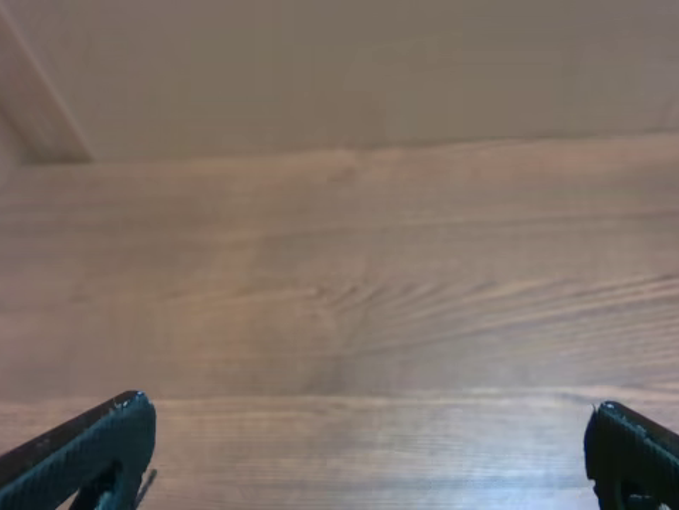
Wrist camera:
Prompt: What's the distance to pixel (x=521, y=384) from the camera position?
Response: Approx. 38.8cm

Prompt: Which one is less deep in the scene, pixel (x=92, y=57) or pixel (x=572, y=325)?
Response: Pixel (x=572, y=325)

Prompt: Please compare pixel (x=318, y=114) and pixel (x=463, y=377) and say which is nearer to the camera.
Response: Pixel (x=463, y=377)

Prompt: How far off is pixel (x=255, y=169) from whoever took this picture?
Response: Approx. 65.1cm

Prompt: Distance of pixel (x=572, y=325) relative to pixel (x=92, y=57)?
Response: Approx. 63.0cm

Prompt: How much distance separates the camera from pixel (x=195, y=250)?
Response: Approx. 55.2cm

